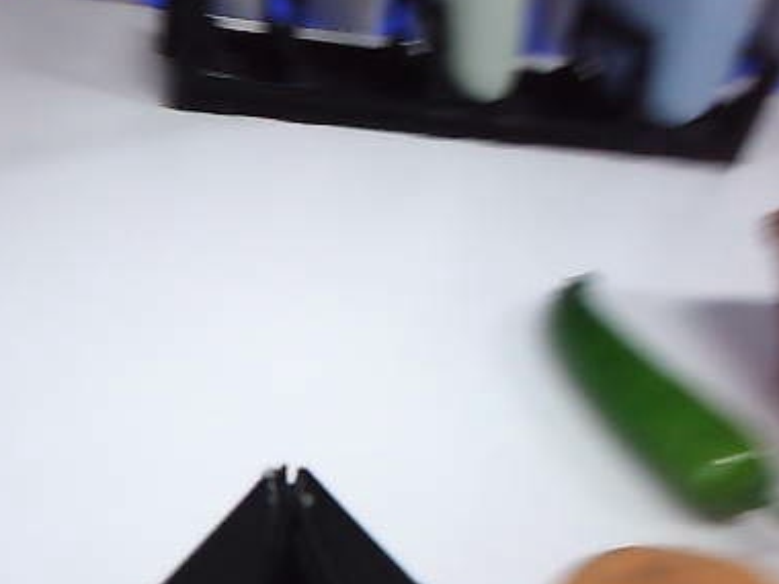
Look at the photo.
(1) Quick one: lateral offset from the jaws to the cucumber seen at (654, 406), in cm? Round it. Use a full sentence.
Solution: With respect to the gripper tips, the lateral displacement of the cucumber seen at (654, 406) is 13 centimeters right.
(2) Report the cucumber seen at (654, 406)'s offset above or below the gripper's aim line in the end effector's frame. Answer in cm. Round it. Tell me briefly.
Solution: Go 8 centimeters down.
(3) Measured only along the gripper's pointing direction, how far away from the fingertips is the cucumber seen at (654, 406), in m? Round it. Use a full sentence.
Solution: For the fingertips to be even with the cucumber seen at (654, 406), the arm must advance 0.19 meters.
